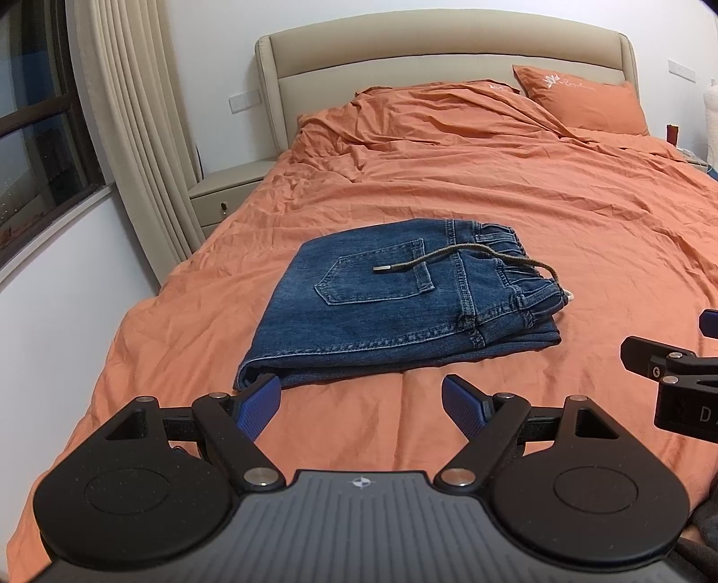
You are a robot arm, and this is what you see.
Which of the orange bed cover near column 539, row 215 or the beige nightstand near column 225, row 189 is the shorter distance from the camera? orange bed cover
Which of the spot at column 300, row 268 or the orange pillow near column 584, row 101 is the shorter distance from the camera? spot at column 300, row 268
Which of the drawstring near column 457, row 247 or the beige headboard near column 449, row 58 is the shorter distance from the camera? drawstring
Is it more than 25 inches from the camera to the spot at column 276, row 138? Yes.
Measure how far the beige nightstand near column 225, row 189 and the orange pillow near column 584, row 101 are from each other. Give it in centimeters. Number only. 164.7
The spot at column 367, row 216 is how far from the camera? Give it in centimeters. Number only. 59.2
